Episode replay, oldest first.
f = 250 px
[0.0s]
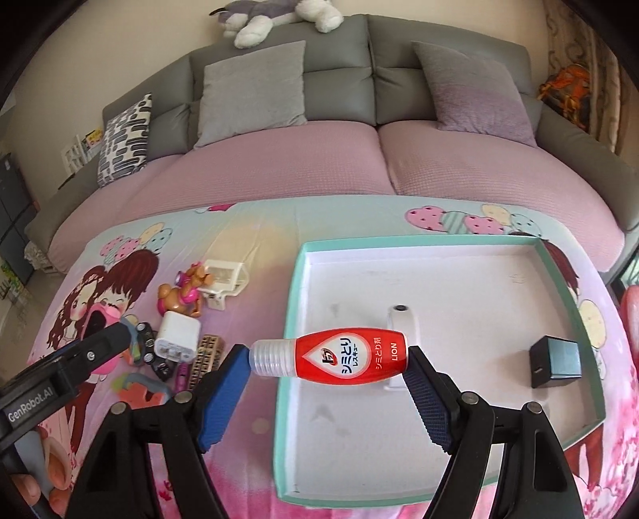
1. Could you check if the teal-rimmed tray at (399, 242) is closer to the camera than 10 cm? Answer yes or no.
No.
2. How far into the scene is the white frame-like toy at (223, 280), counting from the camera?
~24.5 cm.
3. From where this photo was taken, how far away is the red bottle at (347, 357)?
~10.5 cm.
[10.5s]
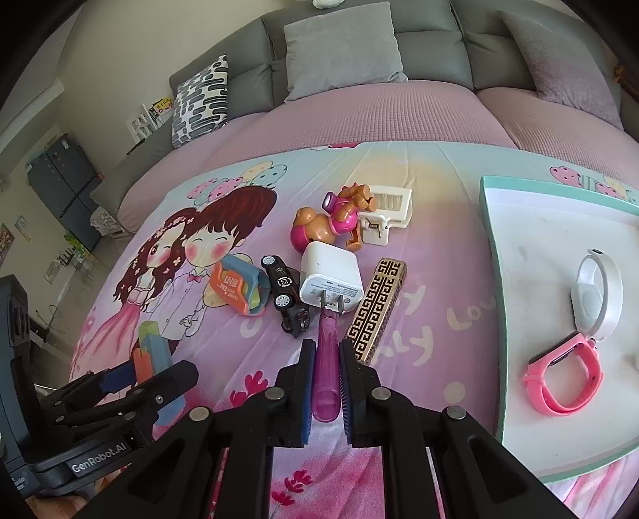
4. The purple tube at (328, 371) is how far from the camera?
~10.1 cm.
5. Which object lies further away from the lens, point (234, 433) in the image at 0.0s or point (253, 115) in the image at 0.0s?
Point (253, 115) in the image at 0.0s.
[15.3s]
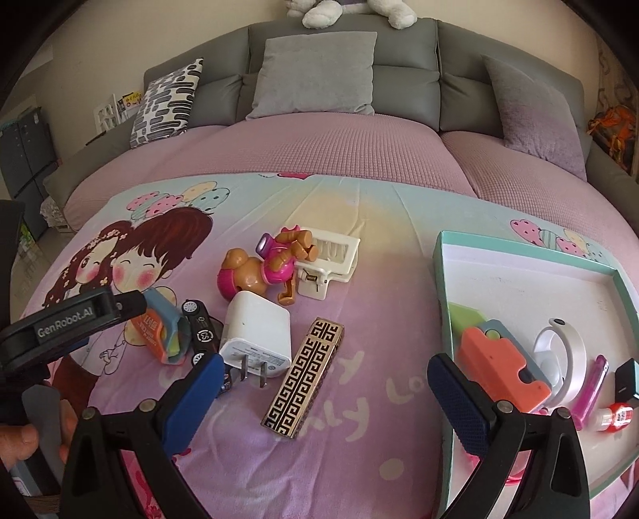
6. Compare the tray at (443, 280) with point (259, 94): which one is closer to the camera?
The tray at (443, 280).
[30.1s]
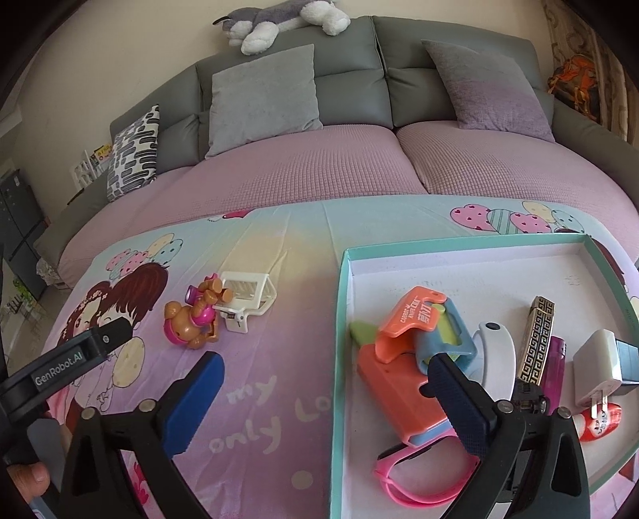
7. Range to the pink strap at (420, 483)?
~10.0 cm.
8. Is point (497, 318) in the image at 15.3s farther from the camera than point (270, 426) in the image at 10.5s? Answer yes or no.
Yes.
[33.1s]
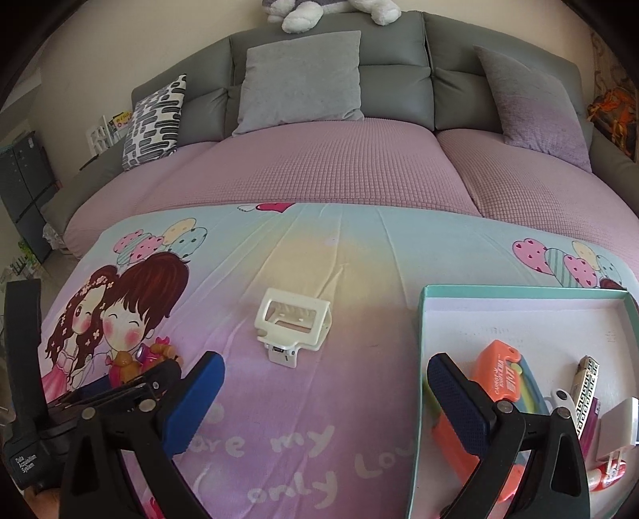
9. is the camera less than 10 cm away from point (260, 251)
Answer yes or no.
No.
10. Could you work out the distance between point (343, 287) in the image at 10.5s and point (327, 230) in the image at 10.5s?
~5.7 cm.
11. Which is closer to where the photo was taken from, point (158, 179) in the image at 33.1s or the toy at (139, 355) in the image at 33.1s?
The toy at (139, 355) in the image at 33.1s.
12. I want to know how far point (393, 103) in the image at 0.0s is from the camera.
~67.5 cm.
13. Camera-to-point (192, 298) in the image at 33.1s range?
~22.1 cm.
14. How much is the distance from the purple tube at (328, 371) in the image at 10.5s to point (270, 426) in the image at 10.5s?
~3.9 cm.
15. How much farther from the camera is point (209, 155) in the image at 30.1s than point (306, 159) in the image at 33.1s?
27.2 cm.
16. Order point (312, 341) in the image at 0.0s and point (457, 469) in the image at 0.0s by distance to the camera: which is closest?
Point (457, 469) in the image at 0.0s.
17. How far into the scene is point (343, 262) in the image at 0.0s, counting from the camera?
~26.2 cm.
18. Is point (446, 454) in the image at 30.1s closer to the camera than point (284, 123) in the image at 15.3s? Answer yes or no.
Yes.
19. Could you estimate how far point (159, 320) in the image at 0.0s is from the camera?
~24.5 cm.
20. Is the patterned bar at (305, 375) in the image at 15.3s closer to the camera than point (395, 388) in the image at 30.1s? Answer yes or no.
No.
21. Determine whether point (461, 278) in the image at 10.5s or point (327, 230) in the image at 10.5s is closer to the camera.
Point (461, 278) in the image at 10.5s.
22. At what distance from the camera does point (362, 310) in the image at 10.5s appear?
~16.4 cm.
